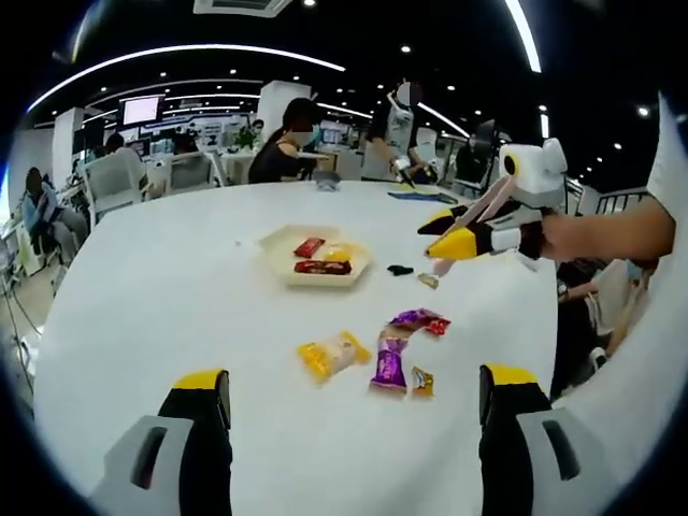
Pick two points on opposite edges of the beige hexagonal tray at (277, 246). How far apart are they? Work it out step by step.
True size: about 19.9 cm
Edge pixels: (264, 253), (371, 258)
Size in pixels = sqrt((371 - 264)^2 + (258 - 253)^2) = 107 px
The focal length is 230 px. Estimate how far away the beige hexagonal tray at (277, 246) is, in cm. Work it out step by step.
Distance = focal length * true size / size in pixels = 230 * 19.9 / 107 = 42.8 cm
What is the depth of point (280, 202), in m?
0.727
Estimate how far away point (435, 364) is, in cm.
25.2
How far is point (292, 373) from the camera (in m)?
0.218
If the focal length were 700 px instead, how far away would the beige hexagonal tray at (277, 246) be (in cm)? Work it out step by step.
Distance = focal length * true size / size in pixels = 700 * 19.9 / 107 = 130.2 cm
